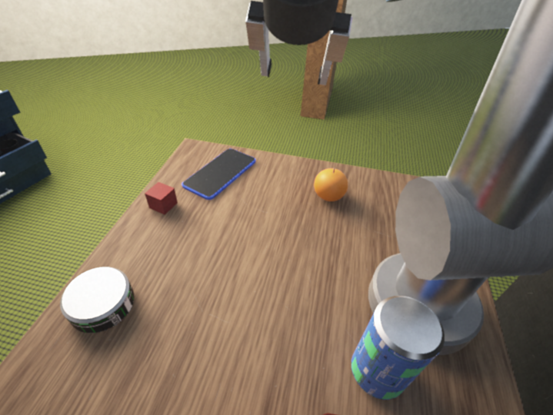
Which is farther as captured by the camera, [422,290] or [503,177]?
[422,290]

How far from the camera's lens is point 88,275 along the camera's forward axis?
1.452ft

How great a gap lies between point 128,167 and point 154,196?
1340 mm

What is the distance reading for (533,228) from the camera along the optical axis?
0.308 meters

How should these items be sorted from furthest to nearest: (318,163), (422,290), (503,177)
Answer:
1. (318,163)
2. (422,290)
3. (503,177)

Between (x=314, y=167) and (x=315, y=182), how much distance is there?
101 mm

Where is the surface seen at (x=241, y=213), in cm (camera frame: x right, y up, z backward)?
(-6.3, -1.0, -59.3)

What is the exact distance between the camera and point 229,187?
645mm

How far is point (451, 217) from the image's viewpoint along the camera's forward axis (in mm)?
301

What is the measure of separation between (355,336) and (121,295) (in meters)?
0.313

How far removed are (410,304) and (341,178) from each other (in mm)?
299

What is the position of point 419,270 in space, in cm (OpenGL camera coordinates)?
(15.3, -6.7, -35.4)

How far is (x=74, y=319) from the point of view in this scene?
0.398 m

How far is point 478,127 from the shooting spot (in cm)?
28.6

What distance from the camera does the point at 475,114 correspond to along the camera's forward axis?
29.4 cm

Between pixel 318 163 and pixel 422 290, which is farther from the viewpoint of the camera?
pixel 318 163

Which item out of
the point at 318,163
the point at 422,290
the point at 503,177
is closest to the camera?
the point at 503,177

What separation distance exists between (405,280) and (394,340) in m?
0.132

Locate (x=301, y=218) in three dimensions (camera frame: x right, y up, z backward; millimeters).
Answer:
(45, -20, -590)

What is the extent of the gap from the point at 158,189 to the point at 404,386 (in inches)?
18.42

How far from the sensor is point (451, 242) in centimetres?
30.1

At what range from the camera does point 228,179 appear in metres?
0.649
